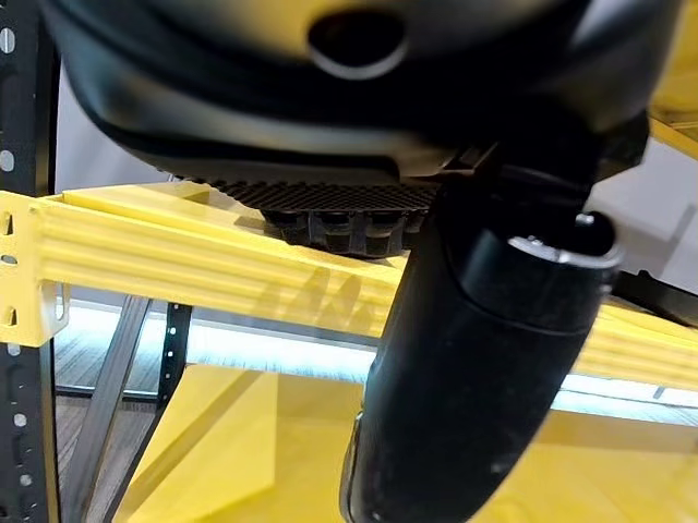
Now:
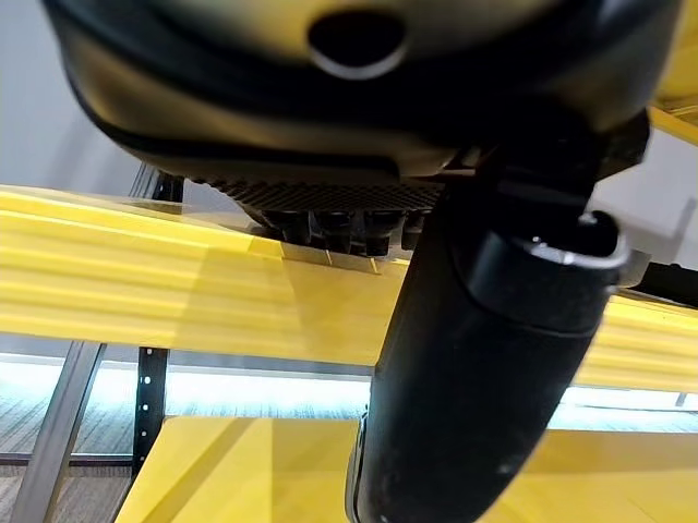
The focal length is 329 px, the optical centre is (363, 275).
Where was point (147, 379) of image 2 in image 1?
[173, 330]
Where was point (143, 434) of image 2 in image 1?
[167, 376]
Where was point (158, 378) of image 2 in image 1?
[183, 330]
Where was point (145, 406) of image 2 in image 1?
[170, 353]
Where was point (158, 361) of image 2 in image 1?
[184, 315]
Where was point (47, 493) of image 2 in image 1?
[107, 411]
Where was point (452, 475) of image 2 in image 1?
on the gripper
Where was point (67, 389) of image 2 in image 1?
[122, 333]
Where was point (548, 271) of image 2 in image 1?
on the gripper
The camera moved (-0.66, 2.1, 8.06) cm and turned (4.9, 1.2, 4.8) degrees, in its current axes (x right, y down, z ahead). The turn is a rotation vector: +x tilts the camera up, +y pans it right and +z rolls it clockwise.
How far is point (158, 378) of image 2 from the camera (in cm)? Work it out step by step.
Match in image 1: (183, 330)
Lens distortion: small
Without the rotation = (183, 330) rotated by (-4.9, -1.2, -4.8) degrees = (177, 376)
Parallax in x = 177 − 158 = 19 px
Pixels from centre = 177 − 363 = -186 px
Depth = (focal length × move right − pixels from centre × move ahead) / parallax = (329 × (-0.66) − (-186) × 8.06) / 19 = (-217.14 − (-1499.16)) / 19 = 1282.02 / 19 = 67.5 cm
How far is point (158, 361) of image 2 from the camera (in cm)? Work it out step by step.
Match in image 1: (184, 315)
Lens distortion: small
Without the rotation = (184, 315) rotated by (-4.9, -1.2, -4.8) degrees = (177, 360)
Parallax in x = 177 − 158 = 19 px
Pixels from centre = 177 − 363 = -186 px
Depth = (focal length × move right − pixels from centre × move ahead) / parallax = (329 × (-0.66) − (-186) × 8.06) / 19 = (-217.14 − (-1499.16)) / 19 = 1282.02 / 19 = 67.5 cm
